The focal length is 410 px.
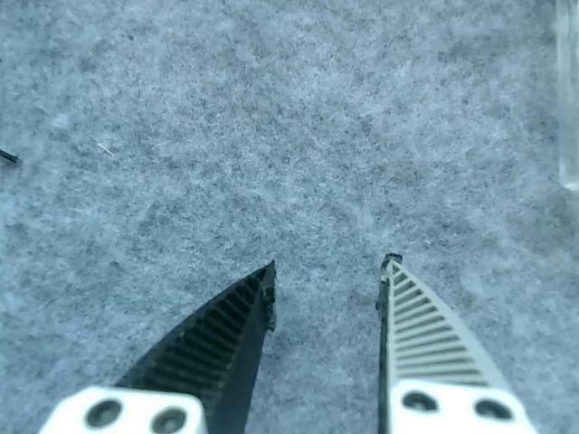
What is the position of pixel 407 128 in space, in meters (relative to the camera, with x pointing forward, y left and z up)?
(0.133, -0.038, 0.029)

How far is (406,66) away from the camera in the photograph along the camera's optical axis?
0.135 m

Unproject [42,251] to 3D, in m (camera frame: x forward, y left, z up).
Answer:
(0.131, 0.079, -0.011)

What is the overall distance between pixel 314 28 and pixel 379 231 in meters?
0.070

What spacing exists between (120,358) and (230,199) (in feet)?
0.201

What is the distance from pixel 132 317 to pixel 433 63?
12.8 cm

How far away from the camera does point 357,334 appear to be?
0.428 ft

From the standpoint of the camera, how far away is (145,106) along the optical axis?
0.134 m

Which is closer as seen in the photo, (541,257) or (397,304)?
(397,304)

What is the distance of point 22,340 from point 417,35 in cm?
16.1

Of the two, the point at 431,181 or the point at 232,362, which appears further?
the point at 431,181

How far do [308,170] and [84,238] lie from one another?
7.5 centimetres

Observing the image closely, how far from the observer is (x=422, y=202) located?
0.132m

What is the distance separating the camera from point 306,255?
13.1 cm

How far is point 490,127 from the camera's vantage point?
134 millimetres

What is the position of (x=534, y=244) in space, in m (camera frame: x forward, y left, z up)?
(0.131, -0.078, -0.009)

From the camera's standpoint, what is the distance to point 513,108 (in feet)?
0.440

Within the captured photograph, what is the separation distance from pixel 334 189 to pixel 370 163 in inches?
0.57

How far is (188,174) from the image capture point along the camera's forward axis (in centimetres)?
13.2

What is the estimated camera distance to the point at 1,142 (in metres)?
0.133
